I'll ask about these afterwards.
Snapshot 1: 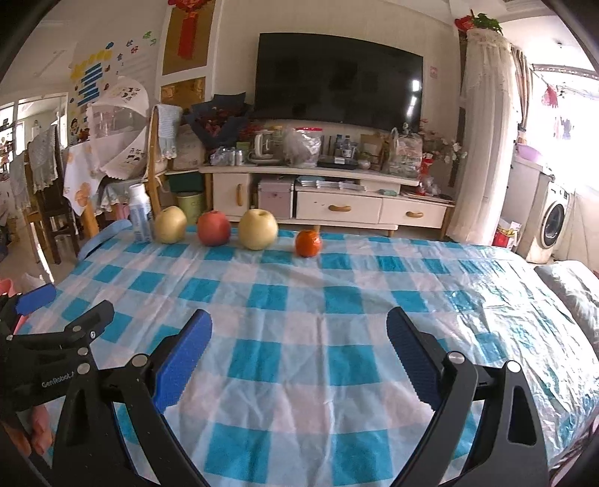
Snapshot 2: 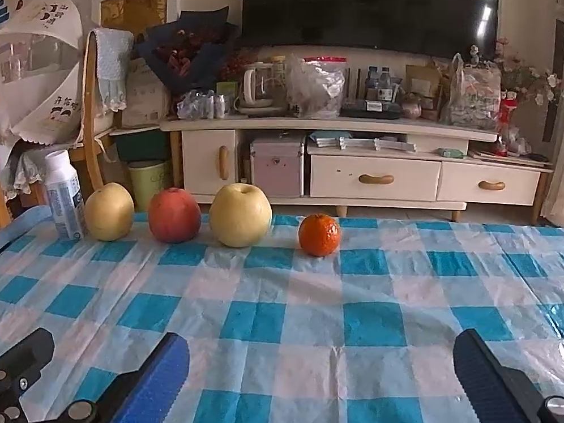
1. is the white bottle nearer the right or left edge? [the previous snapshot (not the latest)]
left
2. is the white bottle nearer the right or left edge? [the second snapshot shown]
left
